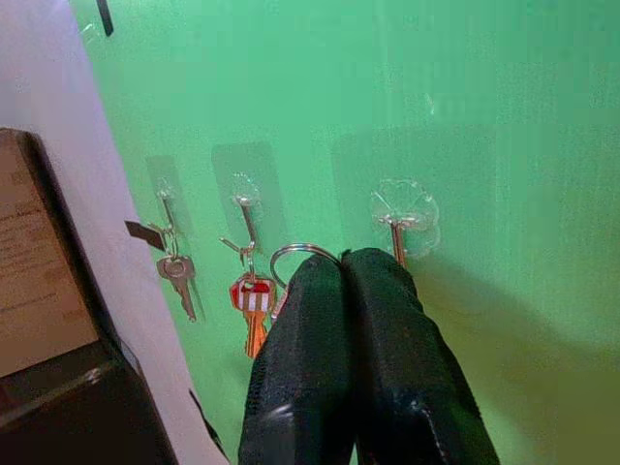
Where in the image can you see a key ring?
(297, 252)

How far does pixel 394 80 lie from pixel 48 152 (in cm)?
79.6

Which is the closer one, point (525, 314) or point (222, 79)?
point (525, 314)

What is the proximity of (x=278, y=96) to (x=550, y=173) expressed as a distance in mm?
94

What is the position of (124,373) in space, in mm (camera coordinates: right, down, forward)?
(-390, 309, 820)

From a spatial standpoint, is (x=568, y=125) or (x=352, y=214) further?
(x=352, y=214)

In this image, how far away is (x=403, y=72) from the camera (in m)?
0.103

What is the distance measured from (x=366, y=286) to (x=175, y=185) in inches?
8.10

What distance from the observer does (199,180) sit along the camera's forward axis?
0.225 m

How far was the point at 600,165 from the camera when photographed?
78 millimetres

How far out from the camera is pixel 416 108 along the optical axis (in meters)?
0.104

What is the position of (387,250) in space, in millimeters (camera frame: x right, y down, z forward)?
(25, 8, 128)

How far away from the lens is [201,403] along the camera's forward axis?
1.376 ft

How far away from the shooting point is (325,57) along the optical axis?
120 millimetres

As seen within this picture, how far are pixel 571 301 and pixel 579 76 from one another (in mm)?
51

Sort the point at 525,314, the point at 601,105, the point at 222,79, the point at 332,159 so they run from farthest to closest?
1. the point at 222,79
2. the point at 332,159
3. the point at 525,314
4. the point at 601,105

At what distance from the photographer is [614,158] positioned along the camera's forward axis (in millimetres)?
76

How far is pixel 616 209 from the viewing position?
7.9 centimetres
